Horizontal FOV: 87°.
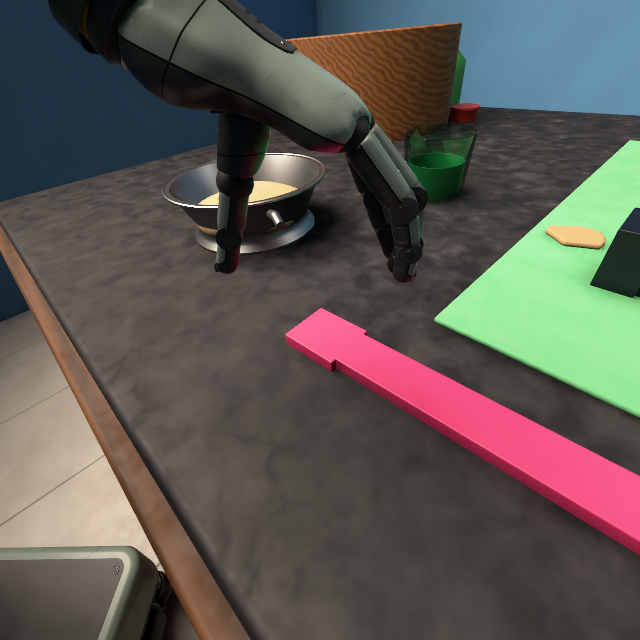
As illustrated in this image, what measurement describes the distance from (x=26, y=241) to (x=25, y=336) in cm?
128.8

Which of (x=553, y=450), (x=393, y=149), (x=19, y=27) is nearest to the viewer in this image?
(x=393, y=149)

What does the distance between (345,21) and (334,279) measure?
254.2 cm

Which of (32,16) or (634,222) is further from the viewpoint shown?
(32,16)

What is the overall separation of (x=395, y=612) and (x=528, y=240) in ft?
1.887

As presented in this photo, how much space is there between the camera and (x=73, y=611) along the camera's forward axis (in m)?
0.639

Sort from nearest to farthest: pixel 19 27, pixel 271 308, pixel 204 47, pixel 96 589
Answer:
pixel 204 47 → pixel 271 308 → pixel 96 589 → pixel 19 27

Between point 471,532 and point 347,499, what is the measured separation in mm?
100

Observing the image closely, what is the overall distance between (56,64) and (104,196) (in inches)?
47.06

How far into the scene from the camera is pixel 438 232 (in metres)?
0.651

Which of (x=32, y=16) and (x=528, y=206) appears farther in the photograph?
(x=32, y=16)

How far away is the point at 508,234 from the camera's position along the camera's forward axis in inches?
24.58

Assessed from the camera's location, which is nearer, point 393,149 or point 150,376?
point 393,149

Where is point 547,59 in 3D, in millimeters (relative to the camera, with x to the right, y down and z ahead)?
(1095, -1253, 1628)

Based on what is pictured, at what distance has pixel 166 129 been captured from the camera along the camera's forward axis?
2003 mm

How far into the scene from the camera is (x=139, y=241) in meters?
0.722

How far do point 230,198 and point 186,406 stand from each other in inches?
10.36

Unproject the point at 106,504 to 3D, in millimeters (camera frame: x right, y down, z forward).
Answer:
(-659, 569, 1044)

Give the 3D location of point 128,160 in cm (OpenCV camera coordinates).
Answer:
(-109.4, -91.1, 193.4)

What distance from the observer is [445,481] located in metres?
0.297

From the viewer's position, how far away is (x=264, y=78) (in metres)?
0.138

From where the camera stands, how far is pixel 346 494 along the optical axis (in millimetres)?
295

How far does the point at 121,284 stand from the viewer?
1.945 feet
